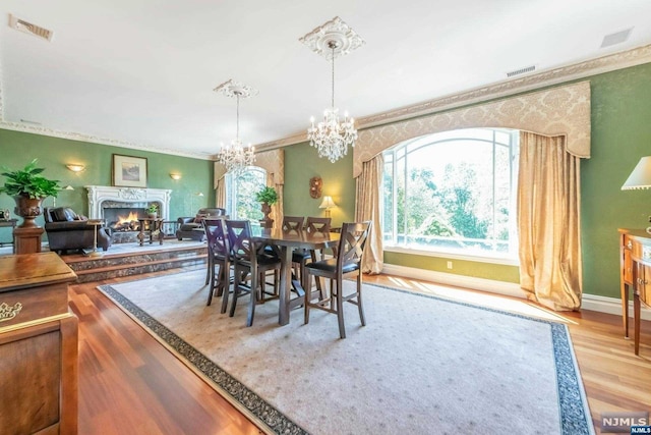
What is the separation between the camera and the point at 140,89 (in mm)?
3879

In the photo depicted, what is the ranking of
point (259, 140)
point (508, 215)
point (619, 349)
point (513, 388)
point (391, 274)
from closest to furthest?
point (513, 388), point (619, 349), point (508, 215), point (391, 274), point (259, 140)

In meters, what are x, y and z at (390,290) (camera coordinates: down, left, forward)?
(1.04, -0.92, 3.87)

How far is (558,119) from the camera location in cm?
324

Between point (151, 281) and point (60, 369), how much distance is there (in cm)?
362

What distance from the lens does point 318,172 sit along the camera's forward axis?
19.2ft

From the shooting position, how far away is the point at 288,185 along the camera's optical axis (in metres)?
6.55

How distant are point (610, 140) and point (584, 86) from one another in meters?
0.68

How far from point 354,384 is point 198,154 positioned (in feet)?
27.5

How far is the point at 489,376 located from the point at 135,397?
2.35 m

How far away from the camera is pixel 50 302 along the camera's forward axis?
1.08 meters

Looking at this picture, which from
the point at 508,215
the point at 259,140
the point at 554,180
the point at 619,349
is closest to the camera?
the point at 619,349

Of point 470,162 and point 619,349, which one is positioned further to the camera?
point 470,162

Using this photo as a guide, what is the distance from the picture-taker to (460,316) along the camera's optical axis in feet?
9.80

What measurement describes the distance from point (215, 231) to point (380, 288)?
7.91 feet

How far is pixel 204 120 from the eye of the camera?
17.3ft

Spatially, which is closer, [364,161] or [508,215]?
[508,215]

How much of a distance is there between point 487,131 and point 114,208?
8.69 meters

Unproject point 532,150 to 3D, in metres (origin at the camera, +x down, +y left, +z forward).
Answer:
(-0.85, -2.63, 3.46)

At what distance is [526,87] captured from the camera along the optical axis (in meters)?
3.51

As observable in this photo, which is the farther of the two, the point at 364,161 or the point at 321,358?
the point at 364,161

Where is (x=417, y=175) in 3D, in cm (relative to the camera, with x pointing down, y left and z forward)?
(-73, -160, 474)

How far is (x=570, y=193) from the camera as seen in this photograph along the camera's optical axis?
3.21 metres
